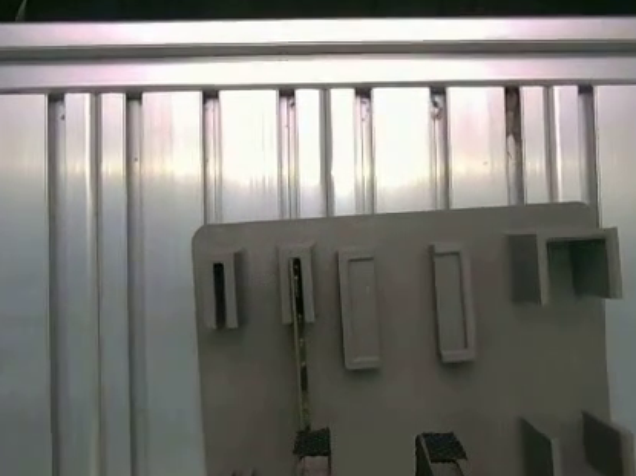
**Question:** Estimate depth: the ribbed aluminium table at pixel (2, 335). No need to be exact.
**Answer:** Roughly 31cm from the viewpoint.

**Question:** Where along the depth axis is the grey fixture plate at pixel (521, 381), counting from the camera? No need to be exact.
**Answer:** It's about 31cm away.

**Question:** Of point (425, 455) and point (167, 352), which one is farther from the camera?
**Answer:** Point (167, 352), it's more distant.

**Question:** Tell me the distance from the camera to point (307, 288). No need to be exact.
**Answer:** 29cm, roughly.

**Question:** Who is nearer to the camera, point (429, 459) or point (613, 129)?
**Answer:** Going with point (429, 459).

**Question:** Along the viewing direction, how far away is point (500, 375)? No need to be exact.
**Answer:** Depth: 31cm.

**Question:** the depth at point (285, 23)? No need to be exact.
**Answer:** Point (285, 23) sits about 32cm away.

